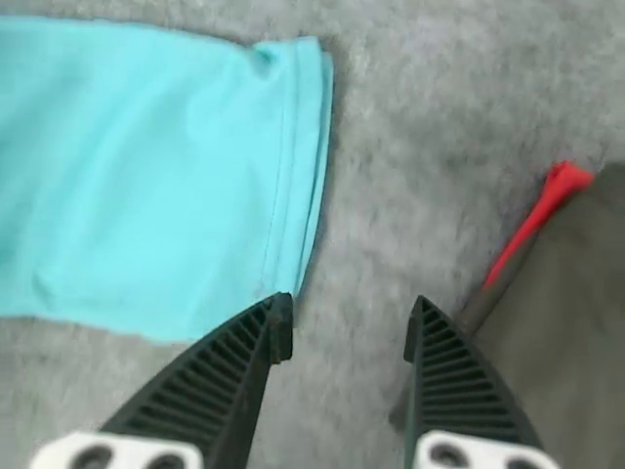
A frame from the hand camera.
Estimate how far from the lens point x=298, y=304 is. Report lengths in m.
0.247
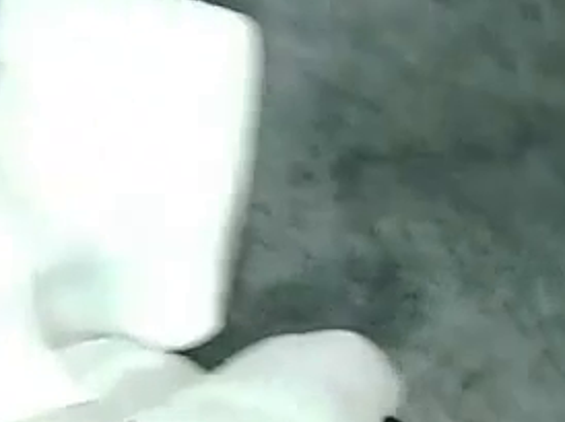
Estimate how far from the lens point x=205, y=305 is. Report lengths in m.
0.189
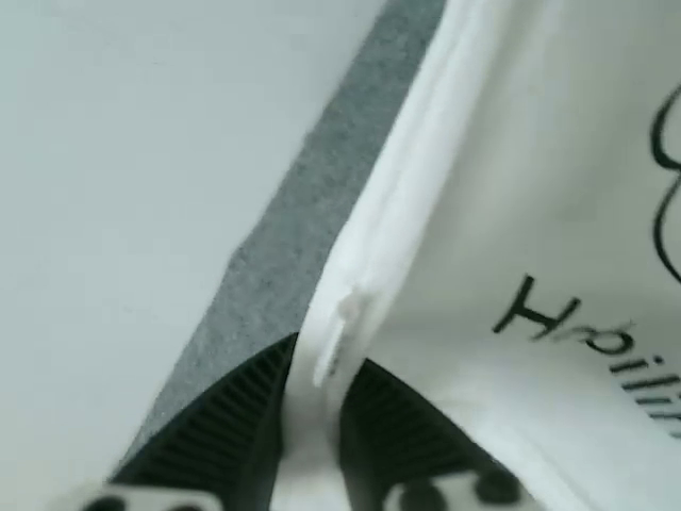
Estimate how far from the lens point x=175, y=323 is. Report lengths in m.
0.397
